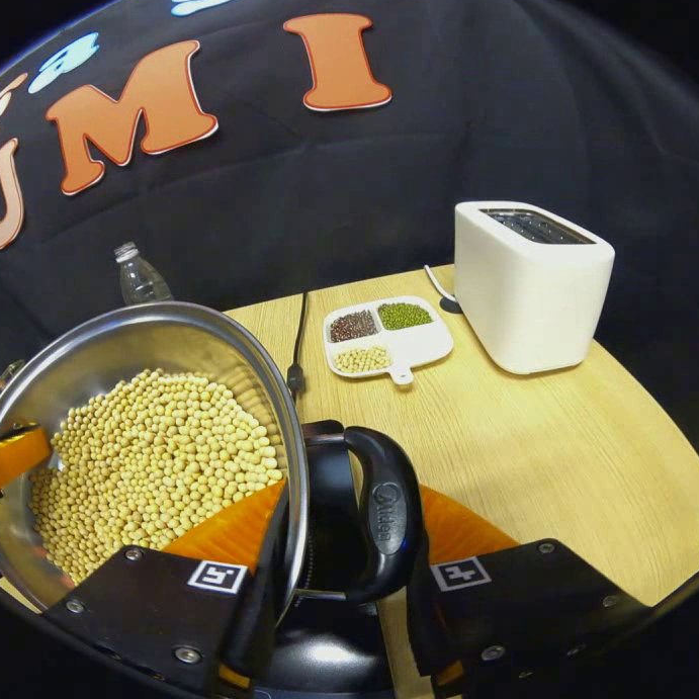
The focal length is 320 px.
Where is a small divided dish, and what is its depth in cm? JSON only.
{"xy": [420, 343], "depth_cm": 35.7}
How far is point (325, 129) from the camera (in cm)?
44.3
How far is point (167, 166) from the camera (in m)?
0.446
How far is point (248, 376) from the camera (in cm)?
18.0
